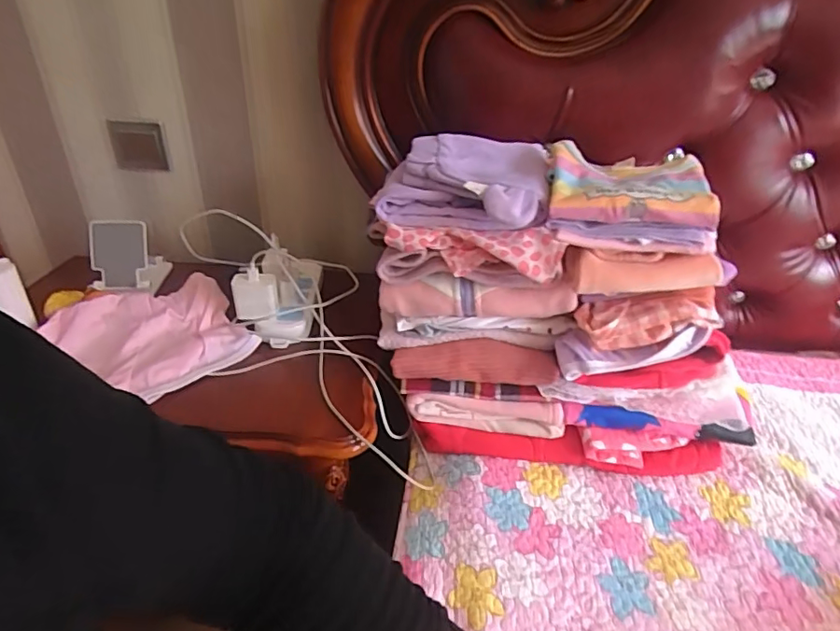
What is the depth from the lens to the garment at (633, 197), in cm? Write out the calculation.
Edges: (550, 192), (720, 205)
True span across the view: about 19.4 cm
Apparent span = sqrt((720 - 550)^2 + (205 - 192)^2) = 170 px
Focal length: about 540 px
Depth = focal length * true span / apparent span = 540 * 19.4 / 170 = 61.6 cm
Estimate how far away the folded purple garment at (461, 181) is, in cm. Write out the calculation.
Edges: (372, 199), (547, 209)
True span across the view: about 20.8 cm
Apparent span = sqrt((547 - 372)^2 + (209 - 199)^2) = 175 px
Depth = focal length * true span / apparent span = 540 * 20.8 / 175 = 64.2 cm
